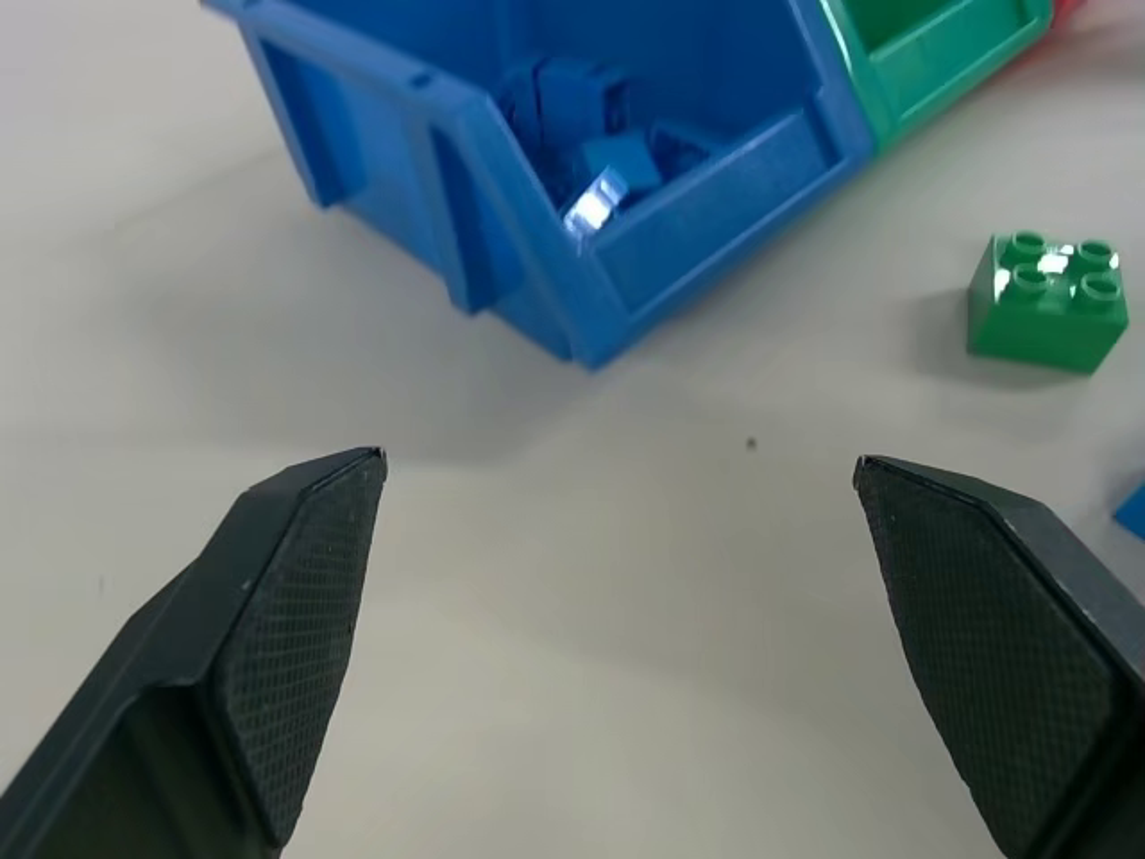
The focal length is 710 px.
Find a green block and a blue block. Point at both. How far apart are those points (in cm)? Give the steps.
Green block: pixel (1047, 299), depth ≈ 18.9 cm
Blue block: pixel (383, 90), depth ≈ 17.8 cm
Gap in the image plane ≈ 18.4 cm
Depth gap = 18.9 - 17.8 = 1.1 cm
Total distance = √(gap in the image plane² + depth gap²) = √(18.4² + 1.1²) = 18.4 cm
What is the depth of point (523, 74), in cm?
27.1
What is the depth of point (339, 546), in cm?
8.3
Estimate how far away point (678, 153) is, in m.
0.23
